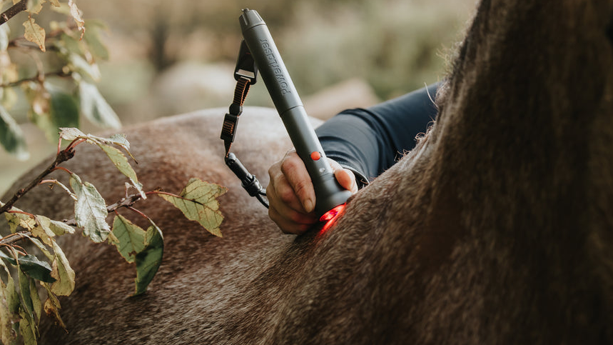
Distance of the handheld laser device at [293, 114] from the lens (inches)? Leave out the unit. 35.0
How wide does the hand have to open to take the black lanyard strap at [232, 122] (inches)? Leave out the unit. 0.5
Please tell me how long the handheld laser device at [293, 114] is. In inches, please. Leave out the unit. 8.2
Tell me the distance between the camera and the black lanyard strap at [232, 122]. In inches, please. Leave out the unit. 37.2
